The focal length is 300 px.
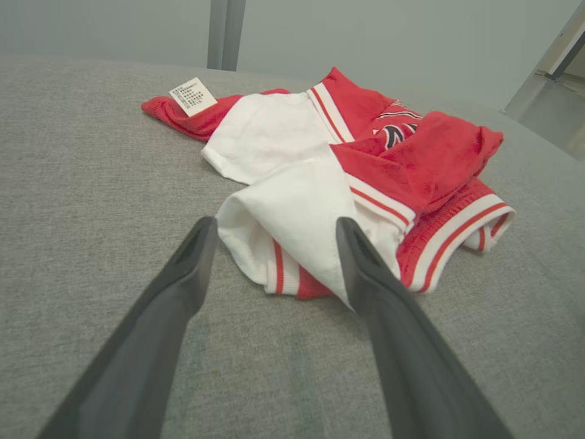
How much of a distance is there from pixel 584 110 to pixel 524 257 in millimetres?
4137

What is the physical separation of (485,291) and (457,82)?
921 millimetres

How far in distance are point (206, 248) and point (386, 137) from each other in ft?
0.487

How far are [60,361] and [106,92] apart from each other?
0.748ft

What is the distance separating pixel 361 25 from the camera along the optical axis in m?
0.694

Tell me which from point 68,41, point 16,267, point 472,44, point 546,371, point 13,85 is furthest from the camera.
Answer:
point 472,44

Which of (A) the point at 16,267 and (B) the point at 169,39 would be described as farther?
(B) the point at 169,39

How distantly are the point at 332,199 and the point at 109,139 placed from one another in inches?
6.46

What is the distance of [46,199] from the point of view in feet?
0.500

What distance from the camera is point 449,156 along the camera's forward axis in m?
0.196

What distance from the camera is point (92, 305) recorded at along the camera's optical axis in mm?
126

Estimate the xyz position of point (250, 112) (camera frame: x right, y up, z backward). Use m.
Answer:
(-0.031, 0.082, -0.222)

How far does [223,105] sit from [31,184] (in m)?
0.134

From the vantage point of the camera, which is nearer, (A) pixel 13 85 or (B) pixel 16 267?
(B) pixel 16 267

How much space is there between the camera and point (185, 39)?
57.8 centimetres

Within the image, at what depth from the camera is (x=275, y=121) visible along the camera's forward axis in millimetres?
229

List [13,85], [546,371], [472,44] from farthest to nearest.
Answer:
[472,44]
[13,85]
[546,371]

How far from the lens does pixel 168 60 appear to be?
0.593 meters

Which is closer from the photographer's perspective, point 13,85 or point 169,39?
point 13,85

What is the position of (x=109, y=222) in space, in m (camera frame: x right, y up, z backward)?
(-0.099, -0.002, -0.154)

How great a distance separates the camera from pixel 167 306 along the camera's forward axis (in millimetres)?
70

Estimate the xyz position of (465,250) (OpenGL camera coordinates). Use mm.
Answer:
(124, -22, -223)

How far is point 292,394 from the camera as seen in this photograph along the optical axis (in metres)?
0.131
